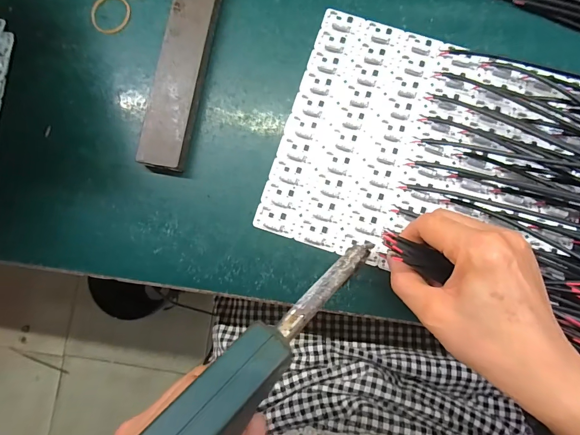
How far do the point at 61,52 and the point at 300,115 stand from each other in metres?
0.215

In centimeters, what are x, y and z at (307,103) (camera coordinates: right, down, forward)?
(1.5, -9.6, 28.6)

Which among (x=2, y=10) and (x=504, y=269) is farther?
(x=2, y=10)

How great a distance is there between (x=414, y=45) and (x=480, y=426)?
14.04 inches

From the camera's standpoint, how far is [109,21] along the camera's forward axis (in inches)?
12.08

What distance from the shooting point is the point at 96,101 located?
0.998 ft

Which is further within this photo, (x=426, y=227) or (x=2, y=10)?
(x=2, y=10)

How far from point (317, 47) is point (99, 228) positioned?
9.27 inches

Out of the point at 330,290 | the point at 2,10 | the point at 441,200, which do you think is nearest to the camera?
the point at 330,290

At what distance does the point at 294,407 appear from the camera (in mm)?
340

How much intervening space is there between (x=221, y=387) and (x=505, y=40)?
0.334 m

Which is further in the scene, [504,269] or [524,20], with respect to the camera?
[524,20]

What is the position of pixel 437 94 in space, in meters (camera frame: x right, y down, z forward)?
(0.123, -0.103, 0.277)

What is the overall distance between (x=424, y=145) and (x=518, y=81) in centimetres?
9.7

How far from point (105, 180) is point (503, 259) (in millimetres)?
298

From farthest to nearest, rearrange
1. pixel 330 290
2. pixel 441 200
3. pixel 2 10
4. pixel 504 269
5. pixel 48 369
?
1. pixel 48 369
2. pixel 2 10
3. pixel 441 200
4. pixel 330 290
5. pixel 504 269

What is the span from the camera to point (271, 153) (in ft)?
0.941

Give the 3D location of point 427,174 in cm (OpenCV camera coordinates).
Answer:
(11.1, -3.5, 27.2)

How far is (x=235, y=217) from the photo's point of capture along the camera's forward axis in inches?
11.37

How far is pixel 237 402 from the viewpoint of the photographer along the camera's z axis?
169mm

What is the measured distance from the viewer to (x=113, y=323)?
98.5 cm

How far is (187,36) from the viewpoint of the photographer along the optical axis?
0.283m

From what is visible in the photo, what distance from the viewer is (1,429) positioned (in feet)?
3.228
